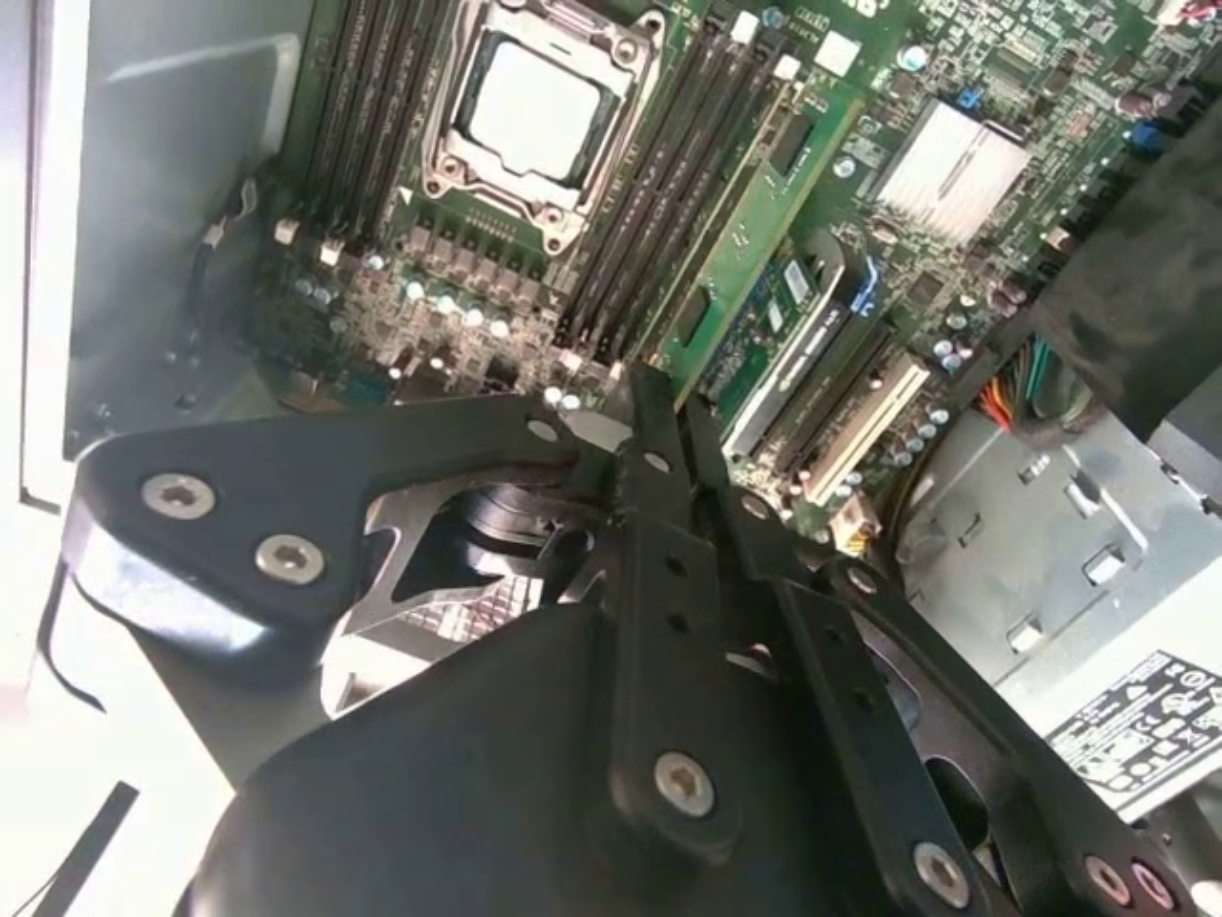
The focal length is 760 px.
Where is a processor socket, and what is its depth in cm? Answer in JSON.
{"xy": [545, 90], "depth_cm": 29.0}
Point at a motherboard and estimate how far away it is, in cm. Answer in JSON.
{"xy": [944, 182], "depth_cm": 29.6}
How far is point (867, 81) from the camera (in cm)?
28.8
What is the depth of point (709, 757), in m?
0.070
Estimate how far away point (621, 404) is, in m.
0.154
